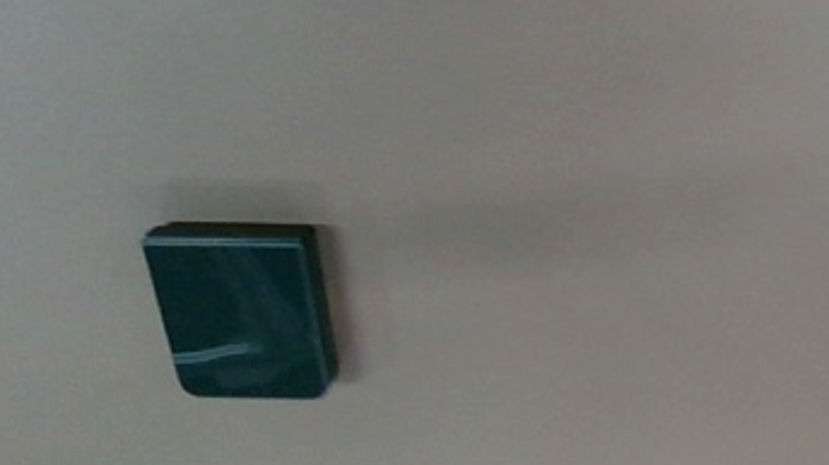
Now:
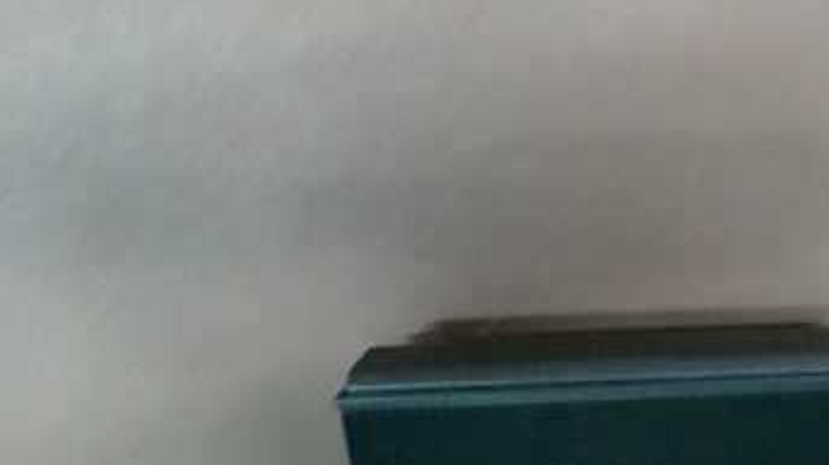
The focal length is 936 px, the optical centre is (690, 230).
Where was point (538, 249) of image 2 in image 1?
[318, 92]
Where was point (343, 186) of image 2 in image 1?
[248, 62]
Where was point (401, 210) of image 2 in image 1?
[269, 73]
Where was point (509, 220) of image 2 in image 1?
[307, 81]
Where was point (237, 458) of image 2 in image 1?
[205, 158]
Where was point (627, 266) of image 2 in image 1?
[349, 102]
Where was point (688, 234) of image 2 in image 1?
[370, 93]
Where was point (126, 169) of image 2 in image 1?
[168, 47]
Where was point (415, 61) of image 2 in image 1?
[275, 22]
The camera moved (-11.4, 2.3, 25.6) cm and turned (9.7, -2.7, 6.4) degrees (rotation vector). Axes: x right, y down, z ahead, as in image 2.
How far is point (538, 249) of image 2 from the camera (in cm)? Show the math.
In image 1: (318, 92)
Lens distortion: small
With the camera's turn undone = (318, 92) rotated by (-9.7, 2.7, -6.4) degrees = (367, 291)
Disparity in x = 367 - 538 = -171 px
Pixels from centre = 367 - 690 = -323 px
Depth = (focal length * move right - pixels from centre * move ahead) / disparity = (936 * (-11.4) - (-323) * 25.6) / (-171) = (-10670.4 - (-8268.8)) / (-171) = -2401.6 / (-171) = 14.0 cm
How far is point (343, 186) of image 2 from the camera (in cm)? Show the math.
In image 1: (248, 62)
Lens distortion: small
With the camera's turn undone = (248, 62) rotated by (-9.7, 2.7, -6.4) degrees = (299, 270)
Disparity in y = 270 - 186 = 84 px
Pixels from centre = 270 - 230 = 40 px
Depth = (focal length * move down - pixels from centre * move ahead) / disparity = (936 * 2.3 - 40 * 25.6) / 84 = (2152.8 - 1024) / 84 = 1128.8 / 84 = 13.4 cm
